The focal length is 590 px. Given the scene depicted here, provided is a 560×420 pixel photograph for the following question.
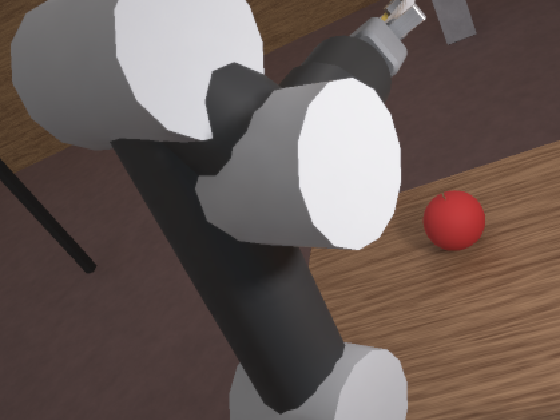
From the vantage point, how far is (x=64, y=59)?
1.033 feet

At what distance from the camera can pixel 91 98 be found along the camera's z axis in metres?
0.31

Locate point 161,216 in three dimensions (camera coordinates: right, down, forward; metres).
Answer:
(-0.069, 0.003, 0.367)

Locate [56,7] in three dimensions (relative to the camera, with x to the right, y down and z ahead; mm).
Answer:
(-117, -108, 332)

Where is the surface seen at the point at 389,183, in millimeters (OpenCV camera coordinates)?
(66, -16, 351)

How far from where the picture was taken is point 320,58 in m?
0.40

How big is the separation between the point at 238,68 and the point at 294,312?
163mm

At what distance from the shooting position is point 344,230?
1.046ft

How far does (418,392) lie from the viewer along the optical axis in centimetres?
62.3

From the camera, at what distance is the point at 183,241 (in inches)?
14.53

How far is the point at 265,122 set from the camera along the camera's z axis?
0.32 metres

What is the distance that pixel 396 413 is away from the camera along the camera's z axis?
456mm

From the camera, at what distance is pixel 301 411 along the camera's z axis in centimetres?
42.1
